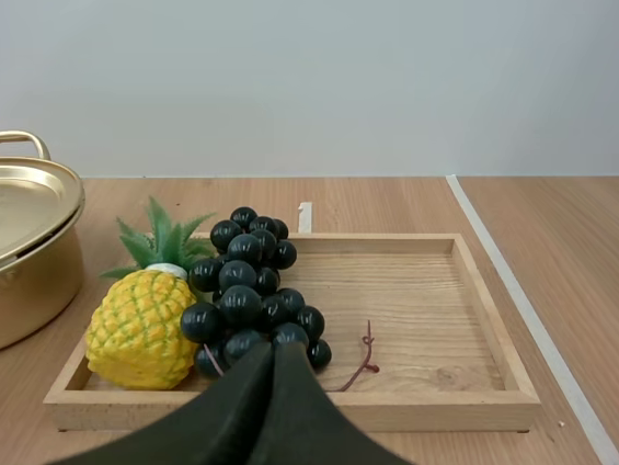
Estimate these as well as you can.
viewer distance to the pineapple @ (142, 327) ... 8 inches
viewer distance to the grapes @ (248, 296) ... 8 inches
distance camera to the point at (517, 241) ... 15 inches
